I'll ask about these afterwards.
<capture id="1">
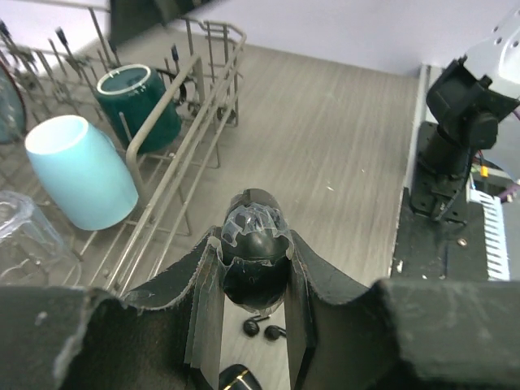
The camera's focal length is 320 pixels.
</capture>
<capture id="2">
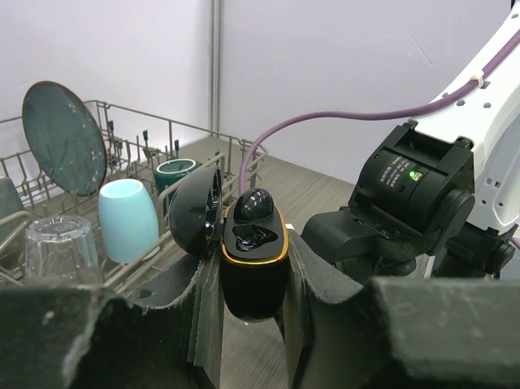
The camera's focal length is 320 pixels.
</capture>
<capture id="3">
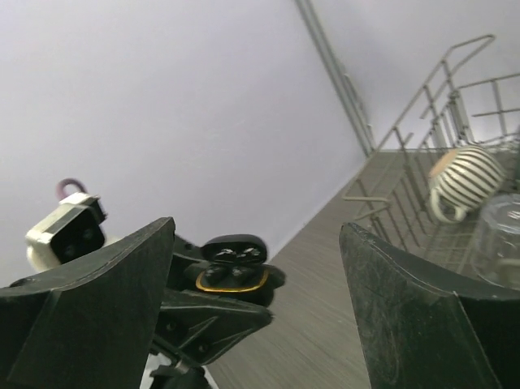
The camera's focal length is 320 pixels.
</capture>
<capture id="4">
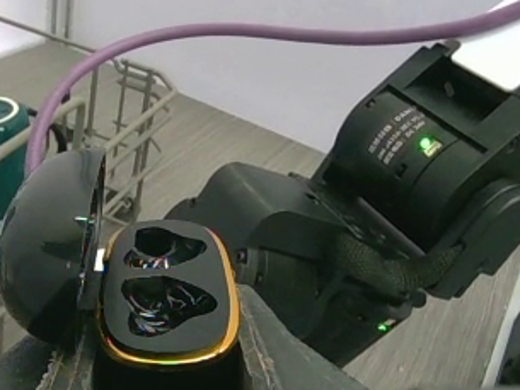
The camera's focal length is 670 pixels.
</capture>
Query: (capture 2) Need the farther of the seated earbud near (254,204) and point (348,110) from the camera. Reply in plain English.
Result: That would be point (348,110).
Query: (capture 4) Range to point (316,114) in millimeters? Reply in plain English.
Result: Roughly 871 millimeters from the viewpoint.
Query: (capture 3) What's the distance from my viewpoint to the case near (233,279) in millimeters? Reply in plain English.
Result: Somewhere near 212 millimeters.
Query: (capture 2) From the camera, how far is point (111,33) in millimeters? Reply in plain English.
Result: About 696 millimeters.
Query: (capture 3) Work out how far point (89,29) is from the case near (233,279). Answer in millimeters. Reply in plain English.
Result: My estimate is 606 millimeters.
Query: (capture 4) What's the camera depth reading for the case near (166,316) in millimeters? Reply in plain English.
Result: 109 millimeters from the camera.
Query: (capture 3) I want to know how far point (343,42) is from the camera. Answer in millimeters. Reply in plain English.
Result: It's 817 millimeters away.
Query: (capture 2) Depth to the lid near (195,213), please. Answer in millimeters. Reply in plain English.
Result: 95 millimeters or so.
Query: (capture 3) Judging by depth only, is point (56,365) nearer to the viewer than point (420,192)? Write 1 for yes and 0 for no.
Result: 1
